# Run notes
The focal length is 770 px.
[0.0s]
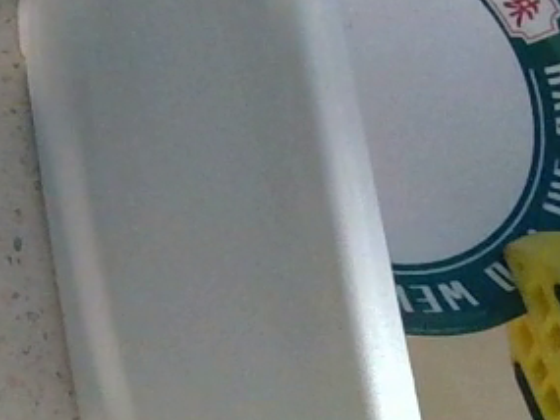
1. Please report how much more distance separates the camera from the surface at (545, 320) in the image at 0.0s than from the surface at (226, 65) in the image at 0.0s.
6cm
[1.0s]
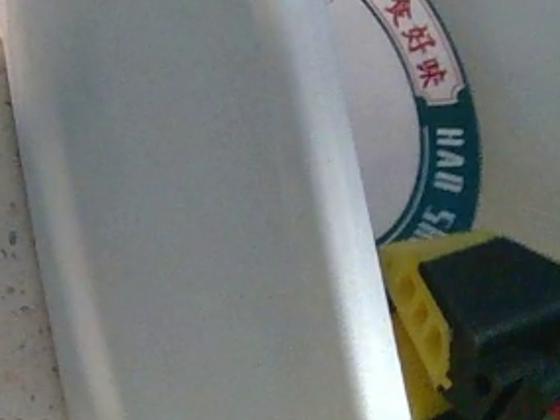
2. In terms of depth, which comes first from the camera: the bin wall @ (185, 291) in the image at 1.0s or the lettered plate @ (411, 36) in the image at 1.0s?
the bin wall
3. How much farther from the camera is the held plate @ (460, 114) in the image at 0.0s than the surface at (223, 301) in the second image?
10cm
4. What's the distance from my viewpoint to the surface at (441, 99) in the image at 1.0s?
36cm
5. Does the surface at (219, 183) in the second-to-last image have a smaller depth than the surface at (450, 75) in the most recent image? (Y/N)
Y
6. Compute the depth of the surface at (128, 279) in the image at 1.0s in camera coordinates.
23cm
